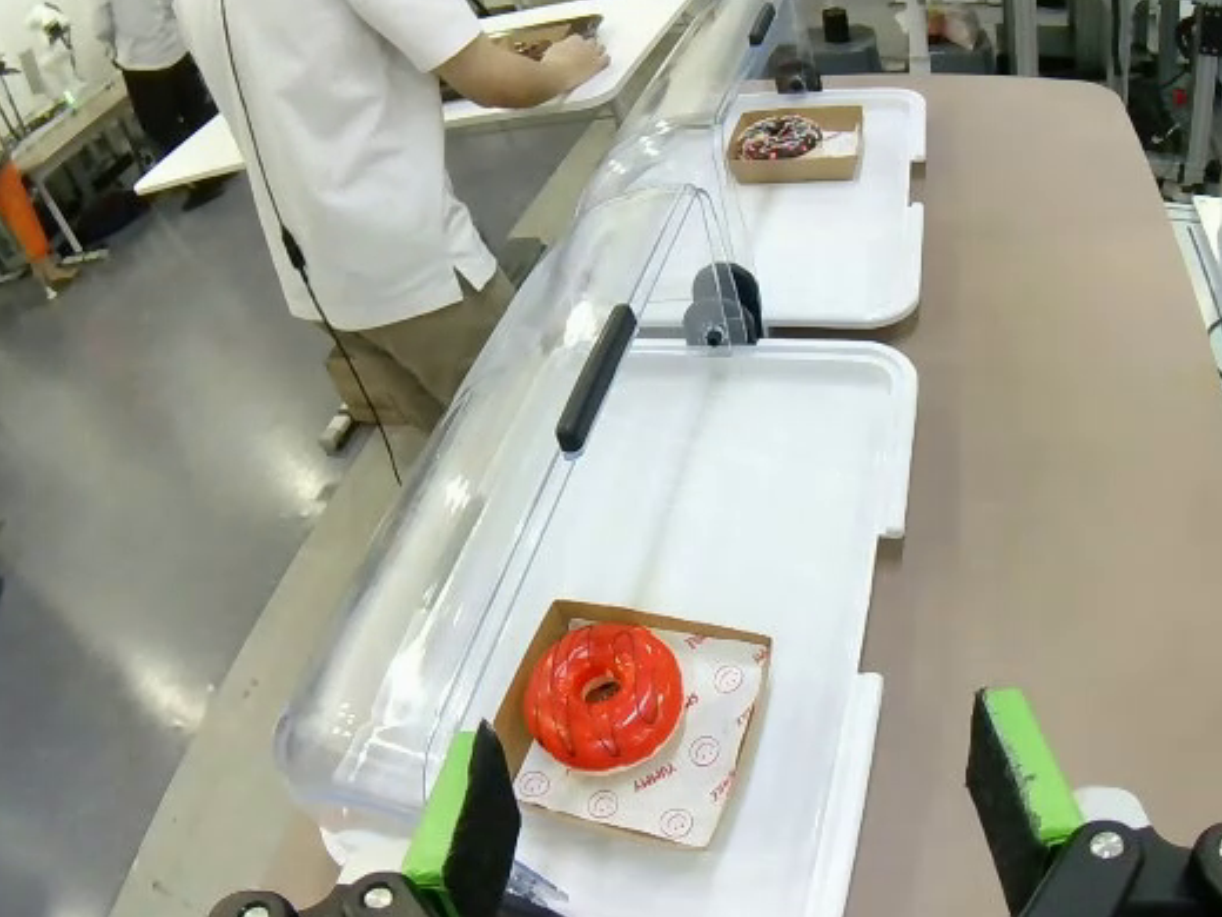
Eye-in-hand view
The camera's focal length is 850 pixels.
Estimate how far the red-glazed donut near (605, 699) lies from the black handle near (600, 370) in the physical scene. 7.5 inches or so.
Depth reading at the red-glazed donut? 18.6 inches or so.
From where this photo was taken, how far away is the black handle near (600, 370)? Estimated at 15.8 inches.
